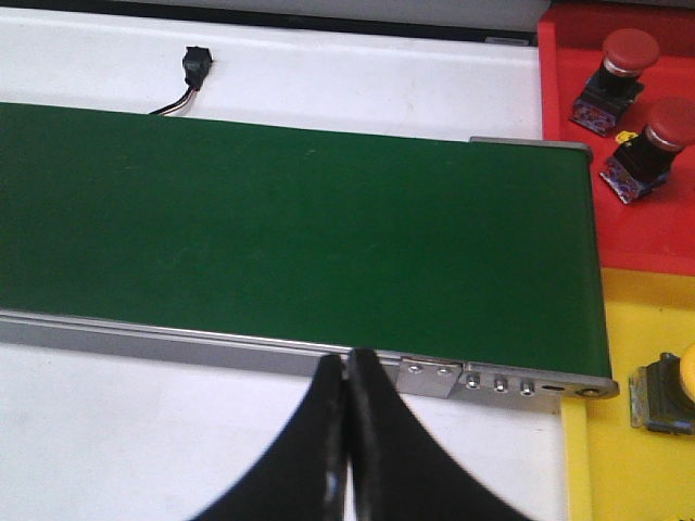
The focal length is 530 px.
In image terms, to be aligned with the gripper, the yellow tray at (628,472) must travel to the left.
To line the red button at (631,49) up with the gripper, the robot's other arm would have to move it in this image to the left.
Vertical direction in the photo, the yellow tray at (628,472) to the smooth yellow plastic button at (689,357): up.
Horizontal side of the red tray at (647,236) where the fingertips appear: left
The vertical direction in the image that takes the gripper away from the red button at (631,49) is down.
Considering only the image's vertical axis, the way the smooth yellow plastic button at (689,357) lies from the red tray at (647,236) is down.
